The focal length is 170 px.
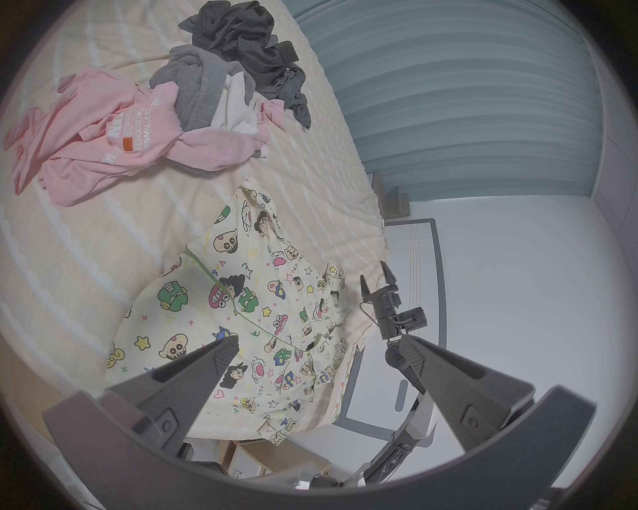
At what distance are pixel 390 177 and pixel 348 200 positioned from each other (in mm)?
964

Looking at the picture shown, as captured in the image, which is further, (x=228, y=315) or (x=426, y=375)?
(x=228, y=315)

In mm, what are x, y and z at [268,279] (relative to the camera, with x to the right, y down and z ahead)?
(-103, 51, 352)

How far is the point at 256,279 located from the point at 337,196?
0.51m

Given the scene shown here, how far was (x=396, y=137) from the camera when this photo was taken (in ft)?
3.57

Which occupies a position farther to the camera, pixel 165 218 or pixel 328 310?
pixel 328 310

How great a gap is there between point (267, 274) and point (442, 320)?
0.93 metres

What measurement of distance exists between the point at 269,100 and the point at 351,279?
649mm

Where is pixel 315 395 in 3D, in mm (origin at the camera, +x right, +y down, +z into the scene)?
(-8, 454, 461)

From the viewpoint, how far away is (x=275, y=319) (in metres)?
0.36

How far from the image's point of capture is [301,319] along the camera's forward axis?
436 mm

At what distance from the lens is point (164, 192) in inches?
7.60

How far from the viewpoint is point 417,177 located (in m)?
1.34

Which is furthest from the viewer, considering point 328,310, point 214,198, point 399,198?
point 399,198

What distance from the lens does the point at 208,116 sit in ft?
0.58

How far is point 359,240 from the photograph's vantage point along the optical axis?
76.5 centimetres

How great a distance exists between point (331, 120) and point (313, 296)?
0.81 m

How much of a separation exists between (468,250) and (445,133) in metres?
0.86

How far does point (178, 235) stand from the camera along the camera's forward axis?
214mm

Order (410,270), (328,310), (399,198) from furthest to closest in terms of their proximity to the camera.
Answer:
(399,198) > (410,270) > (328,310)

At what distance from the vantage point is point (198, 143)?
18.1 cm

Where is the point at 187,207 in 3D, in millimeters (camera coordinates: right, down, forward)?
(-204, -74, 225)

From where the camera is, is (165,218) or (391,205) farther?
(391,205)
